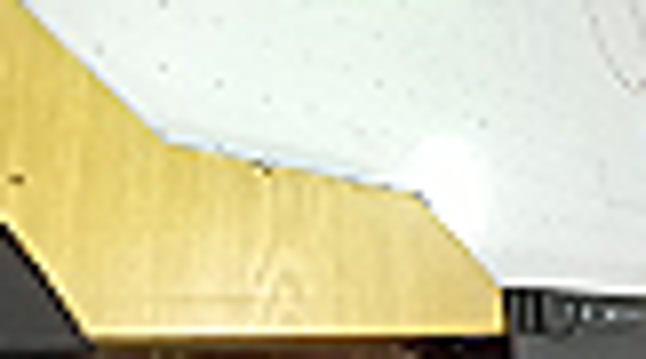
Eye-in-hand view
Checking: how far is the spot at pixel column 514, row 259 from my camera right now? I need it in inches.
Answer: About 16.5 in.
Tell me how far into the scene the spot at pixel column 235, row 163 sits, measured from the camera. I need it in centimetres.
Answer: The camera is 26.3 cm from the spot at pixel column 235, row 163.
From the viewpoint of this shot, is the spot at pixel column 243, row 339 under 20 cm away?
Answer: no
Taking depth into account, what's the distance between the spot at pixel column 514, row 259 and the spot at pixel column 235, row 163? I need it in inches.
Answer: About 8.5 in apart.
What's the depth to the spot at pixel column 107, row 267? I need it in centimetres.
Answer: I'd estimate 21.8 cm.
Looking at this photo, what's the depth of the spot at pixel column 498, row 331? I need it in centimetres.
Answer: 36.1 cm.
